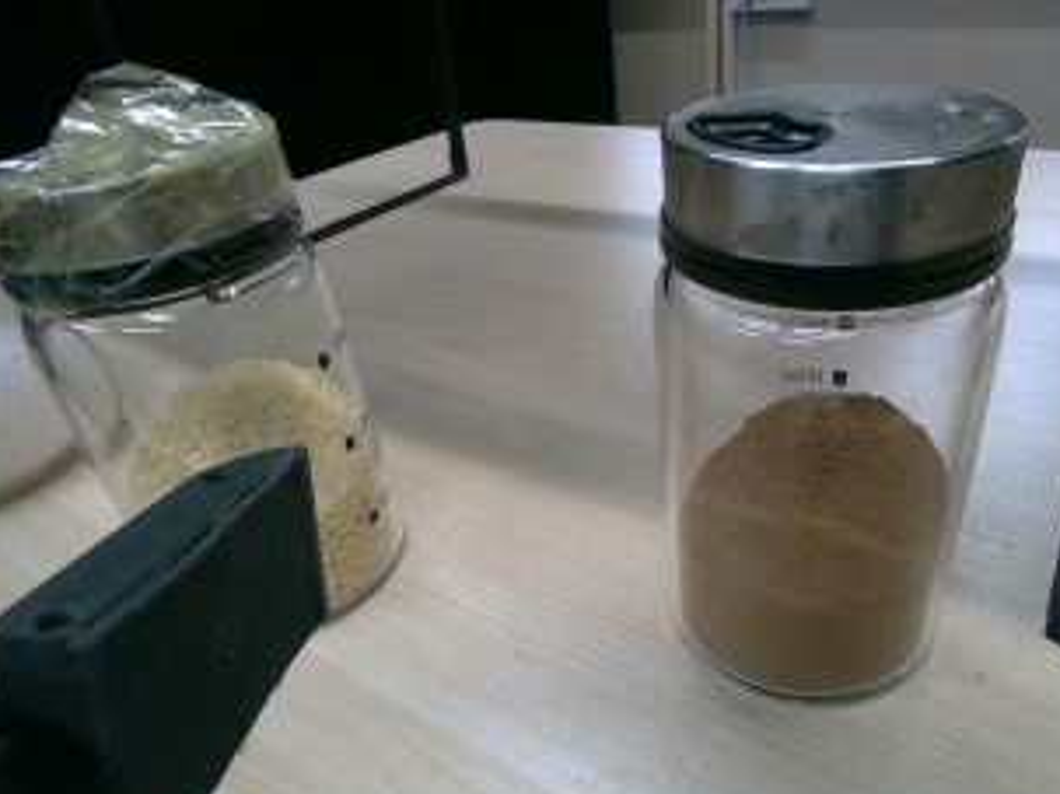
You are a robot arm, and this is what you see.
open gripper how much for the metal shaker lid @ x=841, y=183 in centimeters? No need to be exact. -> around 5 centimeters
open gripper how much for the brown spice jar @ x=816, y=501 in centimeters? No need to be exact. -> around 5 centimeters
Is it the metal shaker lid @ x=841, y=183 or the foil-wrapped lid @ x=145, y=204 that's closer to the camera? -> the metal shaker lid
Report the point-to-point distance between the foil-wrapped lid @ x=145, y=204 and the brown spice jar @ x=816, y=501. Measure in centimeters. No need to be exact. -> around 12 centimeters
